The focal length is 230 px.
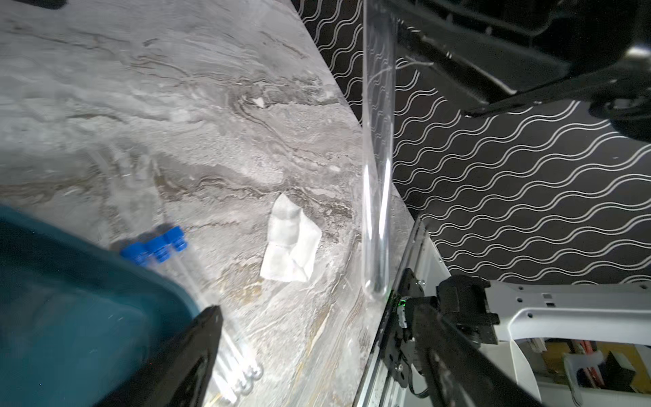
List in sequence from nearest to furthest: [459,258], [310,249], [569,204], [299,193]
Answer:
[310,249] → [299,193] → [569,204] → [459,258]

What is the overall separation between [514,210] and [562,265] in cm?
15.2

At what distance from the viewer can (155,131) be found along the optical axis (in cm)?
23.9

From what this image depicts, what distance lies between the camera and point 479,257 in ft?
1.988

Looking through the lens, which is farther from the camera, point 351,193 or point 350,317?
point 351,193

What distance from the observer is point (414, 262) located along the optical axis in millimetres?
537

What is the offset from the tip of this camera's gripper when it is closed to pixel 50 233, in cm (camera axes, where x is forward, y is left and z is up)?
(4.5, 16.7, 2.7)

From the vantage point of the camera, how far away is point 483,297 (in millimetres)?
333

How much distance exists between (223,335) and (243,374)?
40 millimetres

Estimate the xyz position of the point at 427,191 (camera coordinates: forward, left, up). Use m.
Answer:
(0.618, -0.291, 0.005)

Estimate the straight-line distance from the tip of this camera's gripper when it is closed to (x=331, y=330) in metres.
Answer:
0.247

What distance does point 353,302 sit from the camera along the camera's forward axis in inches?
14.04

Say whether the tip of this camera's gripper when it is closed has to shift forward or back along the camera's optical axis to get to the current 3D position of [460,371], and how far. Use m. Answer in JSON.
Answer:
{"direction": "back", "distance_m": 0.030}

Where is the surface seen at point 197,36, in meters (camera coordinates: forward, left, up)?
(0.320, 0.173, 0.206)

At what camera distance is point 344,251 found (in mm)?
382

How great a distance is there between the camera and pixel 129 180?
208 mm

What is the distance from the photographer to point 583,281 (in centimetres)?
50.1

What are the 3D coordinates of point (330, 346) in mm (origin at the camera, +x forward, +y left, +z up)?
(300, -13, -188)

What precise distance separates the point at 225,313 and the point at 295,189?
7.11 inches

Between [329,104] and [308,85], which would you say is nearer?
[308,85]

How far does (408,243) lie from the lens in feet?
1.822

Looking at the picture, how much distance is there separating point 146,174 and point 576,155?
0.696 m

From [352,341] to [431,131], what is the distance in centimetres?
47.1

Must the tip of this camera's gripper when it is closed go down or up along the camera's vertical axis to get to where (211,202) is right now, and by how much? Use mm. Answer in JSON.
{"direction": "up", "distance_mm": 41}

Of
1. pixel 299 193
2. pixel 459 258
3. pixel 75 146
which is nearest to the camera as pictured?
pixel 75 146

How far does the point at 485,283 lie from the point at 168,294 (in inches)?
15.83
